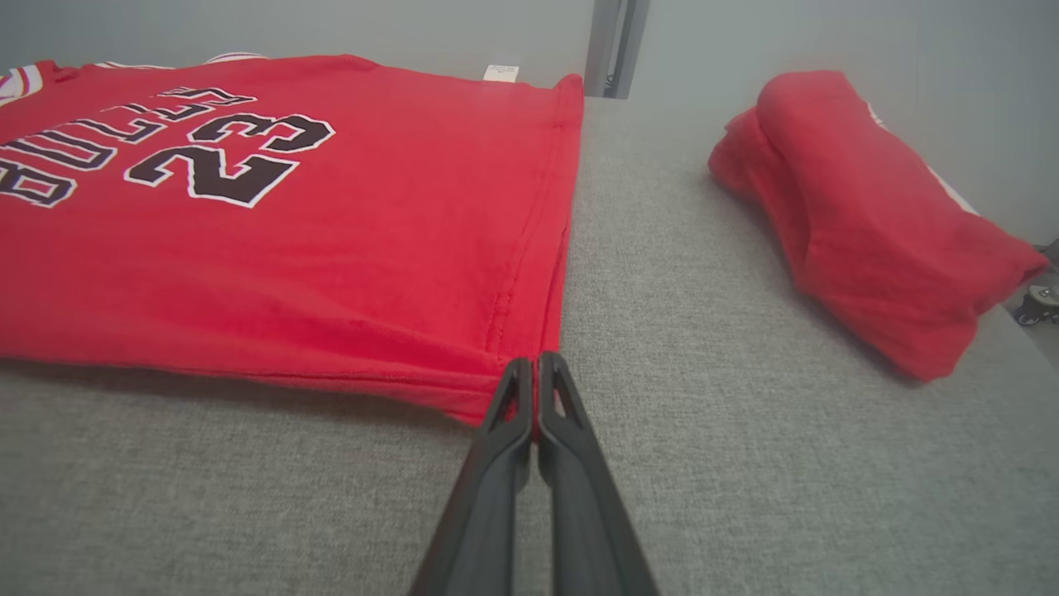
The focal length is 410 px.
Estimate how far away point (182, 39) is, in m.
0.532
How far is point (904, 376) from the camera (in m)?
0.161
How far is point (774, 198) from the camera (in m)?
0.195
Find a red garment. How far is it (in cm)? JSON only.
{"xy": [906, 263], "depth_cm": 14.6}
